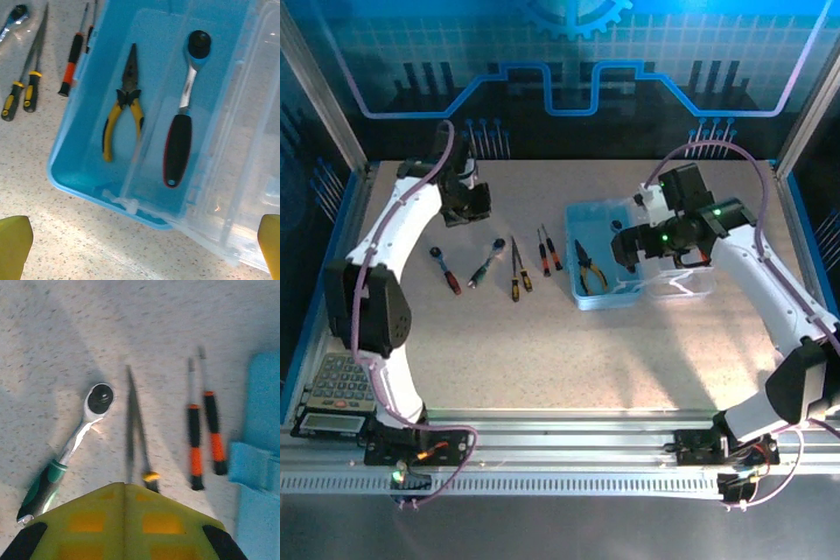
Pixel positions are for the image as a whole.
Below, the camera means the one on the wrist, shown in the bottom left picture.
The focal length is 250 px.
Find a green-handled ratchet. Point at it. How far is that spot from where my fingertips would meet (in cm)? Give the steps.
Where the fingertips would meet: at (124, 497), depth ≈ 9.3 cm
Green-handled ratchet: at (66, 457), depth ≈ 24.4 cm
Forward = object depth − fingertip depth = 24.4 − 9.3 = 15.1 cm
Right of the fingertips ≈ -5.4 cm
Down from the fingertips ≈ 1.7 cm
Distance = √(forward² + right² + down²) = √(15.1² + (-5.4)² + 1.7²) = 16.1 cm
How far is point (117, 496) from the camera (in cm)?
7.8
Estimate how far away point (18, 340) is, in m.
0.224
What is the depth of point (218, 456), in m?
0.276
